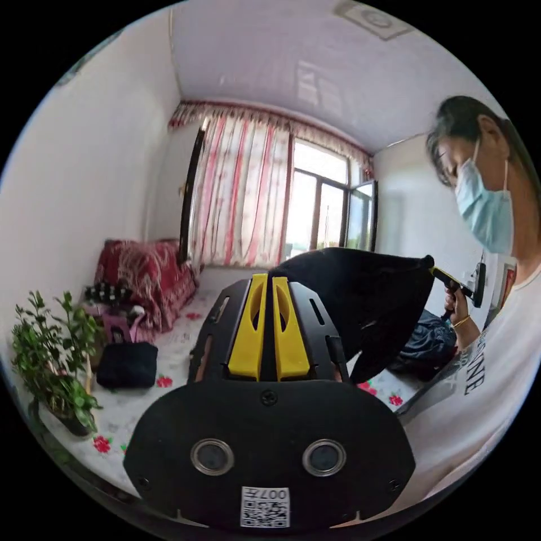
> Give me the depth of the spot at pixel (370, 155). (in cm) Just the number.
201
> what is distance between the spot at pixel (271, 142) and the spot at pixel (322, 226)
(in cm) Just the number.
138
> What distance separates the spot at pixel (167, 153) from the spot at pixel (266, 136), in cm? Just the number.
123
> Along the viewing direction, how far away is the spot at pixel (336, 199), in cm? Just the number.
222
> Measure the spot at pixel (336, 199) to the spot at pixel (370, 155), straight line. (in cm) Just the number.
118
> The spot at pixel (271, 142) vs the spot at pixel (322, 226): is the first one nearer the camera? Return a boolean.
true
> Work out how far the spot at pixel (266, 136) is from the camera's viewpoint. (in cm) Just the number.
155
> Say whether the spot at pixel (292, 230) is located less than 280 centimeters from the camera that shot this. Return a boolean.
true
